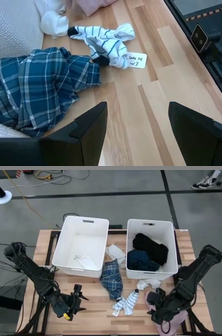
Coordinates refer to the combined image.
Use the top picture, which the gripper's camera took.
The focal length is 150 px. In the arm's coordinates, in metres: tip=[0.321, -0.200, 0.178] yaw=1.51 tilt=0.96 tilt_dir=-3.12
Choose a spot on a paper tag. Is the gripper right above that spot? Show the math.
Paper tag: pixel (133, 61)
Where the gripper would land: (143, 153)
Gap right in the picture ~ -0.006 m
Gap up in the picture ~ 0.186 m
Picture right, in the arm's axes = (cos(yaw), sin(yaw)) = (cos(1.51), sin(1.51)) = (0.061, 0.998)
Picture up, in the arm's axes = (-sin(yaw), cos(yaw)) = (-0.998, 0.061)
Move = gap right * picture right + gap up * picture up = -0.006 * (0.061, 0.998) + 0.186 * (-0.998, 0.061) = (-0.186, 0.005) m
Goal = tip + move = (0.321, -0.200) + (-0.186, 0.005) = (0.135, -0.195) m
Length of the move = sqrt((-0.186)**2 + 0.005**2) = 0.186 m
Lined up (within 0.02 m)? 0.186 >= 0.02, so no
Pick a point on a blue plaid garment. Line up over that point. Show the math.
Blue plaid garment: pixel (25, 87)
Where the gripper would land: (143, 153)
Gap right in the picture ~ -0.165 m
Gap up in the picture ~ 0.075 m
Picture right, in the arm's axes = (cos(yaw), sin(yaw)) = (cos(1.51), sin(1.51)) = (0.061, 0.998)
Picture up, in the arm's axes = (-sin(yaw), cos(yaw)) = (-0.998, 0.061)
Move = gap right * picture right + gap up * picture up = -0.165 * (0.061, 0.998) + 0.075 * (-0.998, 0.061) = (-0.085, -0.160) m
Goal = tip + move = (0.321, -0.200) + (-0.085, -0.160) = (0.236, -0.360) m
Length of the move = sqrt((-0.085)**2 + (-0.160)**2) = 0.181 m
Lined up before the move (within 0.02 m)? 0.181 >= 0.02, so no
